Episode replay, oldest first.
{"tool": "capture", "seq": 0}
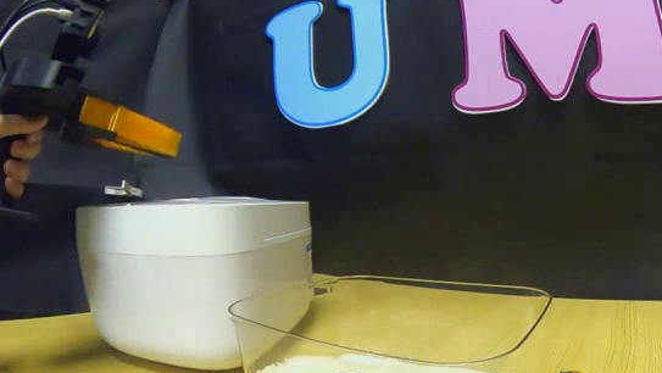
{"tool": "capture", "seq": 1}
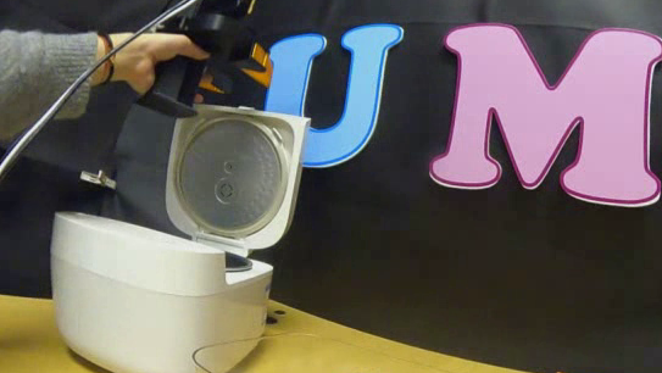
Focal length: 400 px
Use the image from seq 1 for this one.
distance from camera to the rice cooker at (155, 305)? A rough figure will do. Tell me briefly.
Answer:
That's 36 centimeters.
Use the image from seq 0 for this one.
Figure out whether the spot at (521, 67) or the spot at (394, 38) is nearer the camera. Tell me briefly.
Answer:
Should be the spot at (521, 67).
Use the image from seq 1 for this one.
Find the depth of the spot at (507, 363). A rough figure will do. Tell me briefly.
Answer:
Estimated at 54 centimeters.
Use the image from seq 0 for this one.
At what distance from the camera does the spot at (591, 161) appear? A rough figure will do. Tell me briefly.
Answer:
The spot at (591, 161) sits about 46 centimeters away.
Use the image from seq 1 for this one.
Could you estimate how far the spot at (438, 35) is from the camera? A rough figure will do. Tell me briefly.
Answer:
Its depth is about 61 centimeters.
